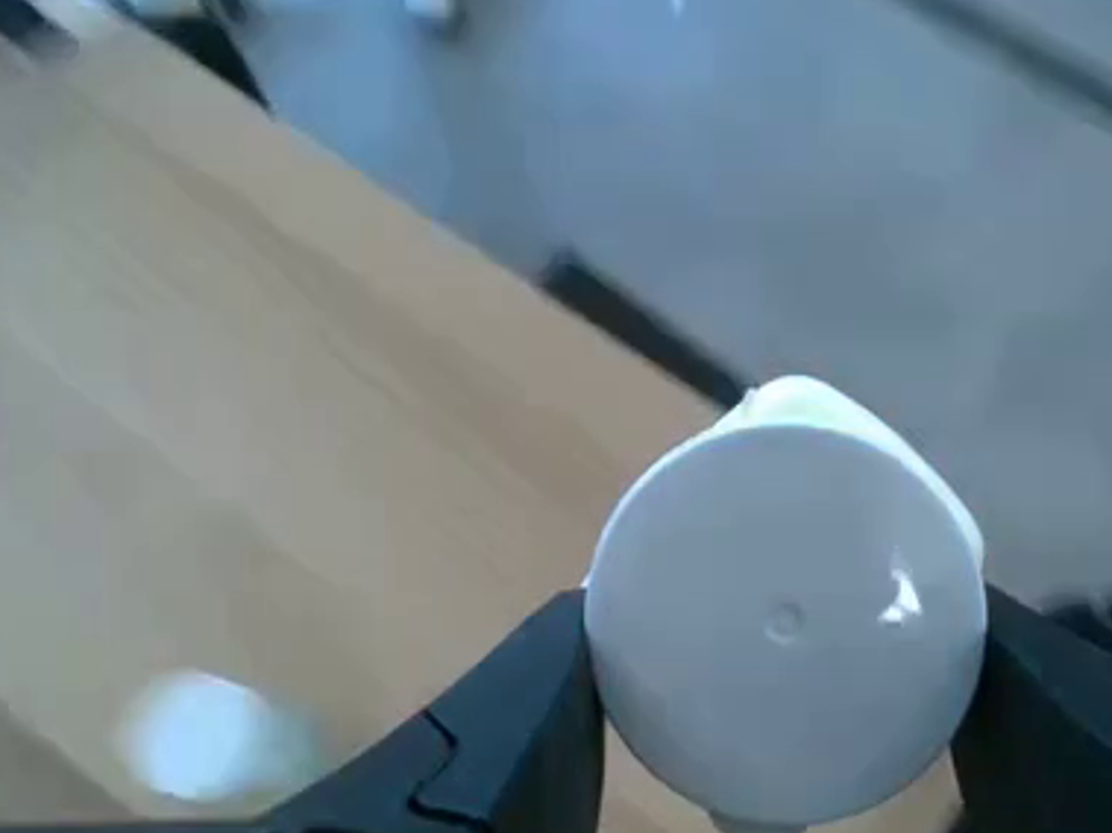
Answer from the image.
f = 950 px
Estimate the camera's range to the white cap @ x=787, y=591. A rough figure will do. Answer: I'd estimate 9 cm.
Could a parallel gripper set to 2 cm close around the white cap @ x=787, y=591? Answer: No.
